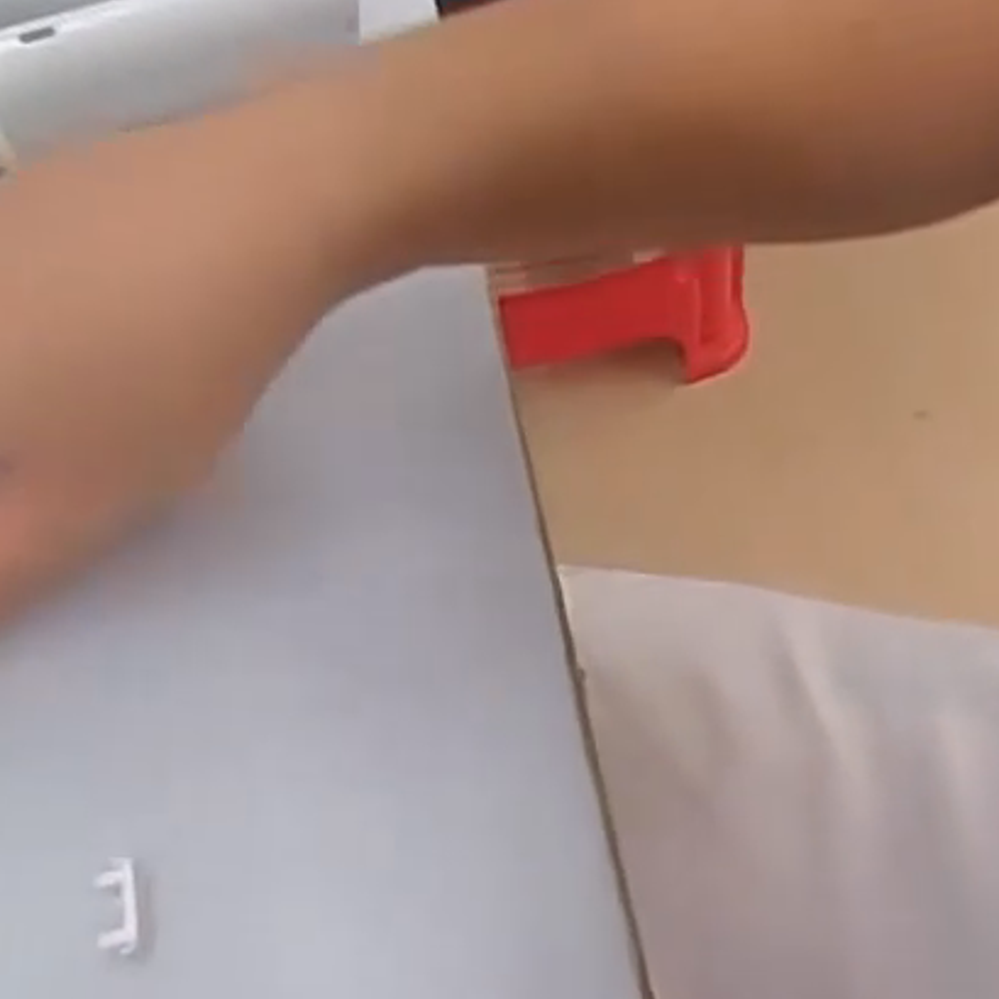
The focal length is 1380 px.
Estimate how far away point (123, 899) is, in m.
0.27
